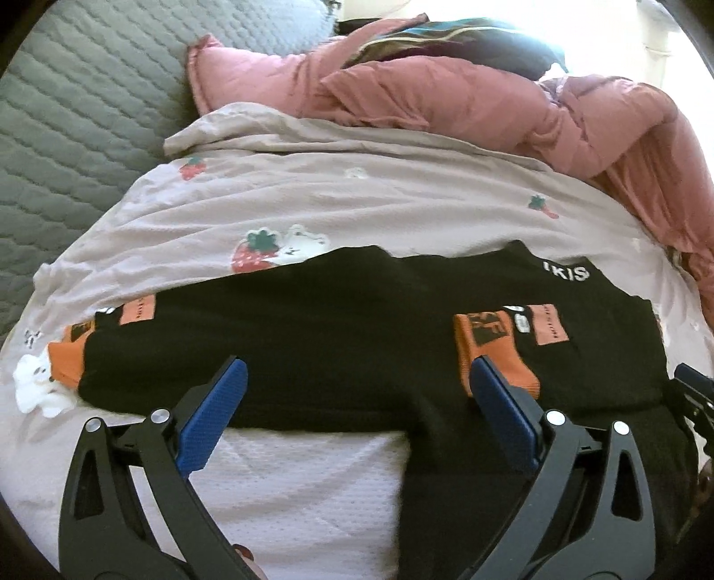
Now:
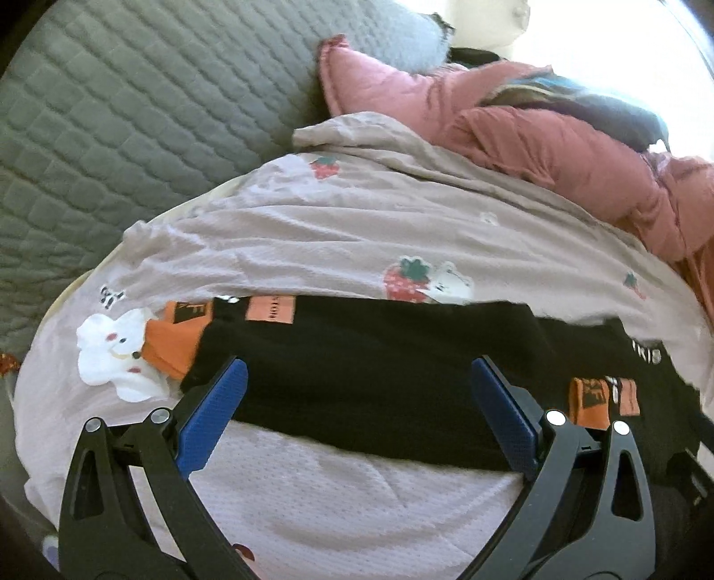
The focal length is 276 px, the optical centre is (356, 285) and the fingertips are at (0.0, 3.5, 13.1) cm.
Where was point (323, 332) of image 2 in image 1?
[180, 319]
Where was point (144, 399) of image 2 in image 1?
[59, 412]
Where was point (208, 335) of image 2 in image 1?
[89, 345]
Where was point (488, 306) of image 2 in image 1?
[327, 257]
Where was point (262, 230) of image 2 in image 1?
[132, 243]
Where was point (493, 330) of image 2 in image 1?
[337, 280]
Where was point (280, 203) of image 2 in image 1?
[146, 213]
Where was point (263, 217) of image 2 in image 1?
[132, 230]
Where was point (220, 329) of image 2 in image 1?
[99, 337]
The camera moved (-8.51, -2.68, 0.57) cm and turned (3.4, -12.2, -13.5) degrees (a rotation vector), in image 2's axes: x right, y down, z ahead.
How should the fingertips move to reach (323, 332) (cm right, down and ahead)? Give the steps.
Match in image 1: (180, 319)
Lens distortion: too large to triangulate
Estimated depth ≈ 21.9 cm
Right of the camera = (x - centre x) * depth / focal length = (323 - 356) * 21.9 / 276 = -2.6 cm
Down from the camera = (y - centre y) * depth / focal length = (332 - 285) * 21.9 / 276 = 3.7 cm
Offset = (right, down, depth) - fingertips = (-2.6, 3.7, 21.9) - (0.0, 3.5, 13.1) = (-2.6, 0.2, 8.8) cm
Would closing now pinch that exact spot? no
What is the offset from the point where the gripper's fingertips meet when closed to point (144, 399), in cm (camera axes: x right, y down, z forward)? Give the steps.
Match in image 1: (59, 412)
Lens distortion: too large to triangulate
Estimated depth ≈ 14.7 cm
Right of the camera ≈ -15.7 cm
Down from the camera ≈ 8.5 cm
Offset = (right, down, depth) - fingertips = (-15.7, 8.5, 14.7) - (0.0, 3.5, 13.1) = (-15.7, 5.0, 1.6) cm
Would closing now pinch that exact spot? no
